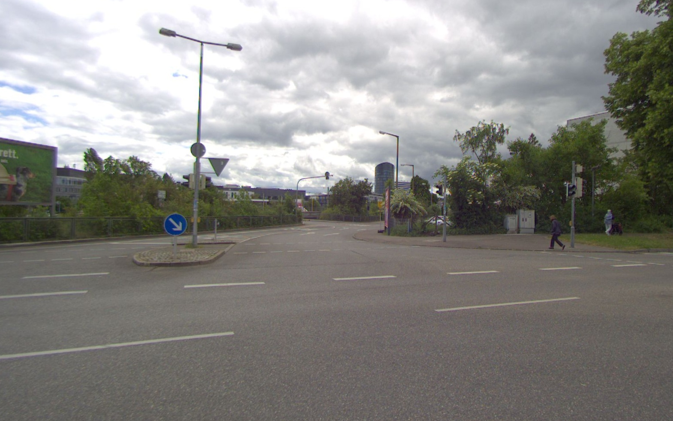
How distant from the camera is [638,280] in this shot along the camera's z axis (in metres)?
8.94

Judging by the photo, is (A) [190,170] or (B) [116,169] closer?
(A) [190,170]

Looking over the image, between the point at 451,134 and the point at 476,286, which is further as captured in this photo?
the point at 451,134

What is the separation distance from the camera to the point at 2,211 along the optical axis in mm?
20685

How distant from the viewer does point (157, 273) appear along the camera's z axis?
9.49 metres

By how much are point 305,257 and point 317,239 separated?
9.85 m

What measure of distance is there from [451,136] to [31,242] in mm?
23236

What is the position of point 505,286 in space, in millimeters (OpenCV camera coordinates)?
(3394, 1454, 8299)

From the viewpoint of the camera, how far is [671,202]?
30.4 m

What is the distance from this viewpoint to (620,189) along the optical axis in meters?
31.0

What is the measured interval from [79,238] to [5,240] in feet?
11.5

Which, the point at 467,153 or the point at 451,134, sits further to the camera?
the point at 451,134

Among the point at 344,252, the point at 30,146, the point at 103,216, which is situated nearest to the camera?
the point at 344,252

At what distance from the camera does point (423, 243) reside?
65.0ft

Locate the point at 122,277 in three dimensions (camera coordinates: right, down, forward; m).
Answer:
(-4.37, 1.32, 8.97)

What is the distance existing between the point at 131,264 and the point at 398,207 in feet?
78.7

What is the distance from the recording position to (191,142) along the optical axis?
17.5 meters

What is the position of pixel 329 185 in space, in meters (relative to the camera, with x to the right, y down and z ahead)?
(-1.23, -4.40, 77.04)

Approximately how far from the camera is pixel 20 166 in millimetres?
20374

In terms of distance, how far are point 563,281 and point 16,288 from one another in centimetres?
1059

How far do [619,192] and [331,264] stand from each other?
29436 millimetres

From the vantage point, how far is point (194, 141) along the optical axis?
17533mm

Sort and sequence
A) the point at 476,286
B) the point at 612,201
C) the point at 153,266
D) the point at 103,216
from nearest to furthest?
the point at 476,286 → the point at 153,266 → the point at 103,216 → the point at 612,201
